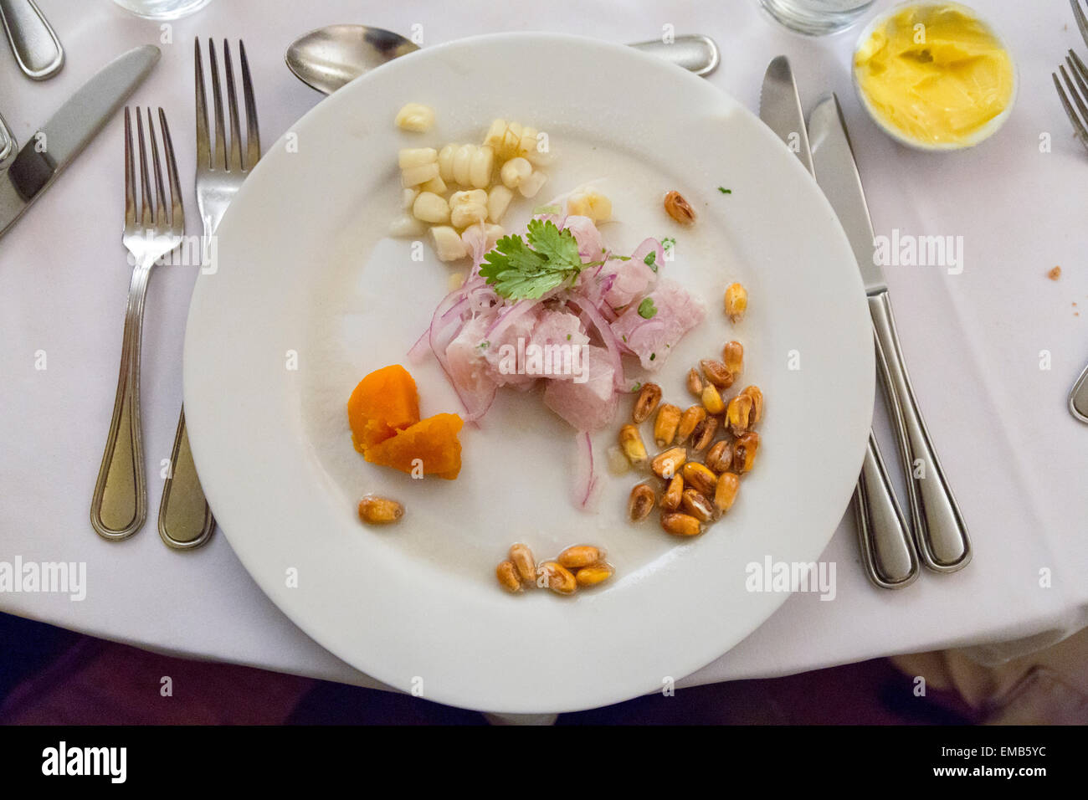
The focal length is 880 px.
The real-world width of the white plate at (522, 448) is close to 0.273 m.
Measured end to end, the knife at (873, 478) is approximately 0.215 m.
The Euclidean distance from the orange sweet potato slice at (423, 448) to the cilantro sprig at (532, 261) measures 0.083 m.
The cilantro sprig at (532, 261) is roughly 0.028 m across.
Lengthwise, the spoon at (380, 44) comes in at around 0.187 m.
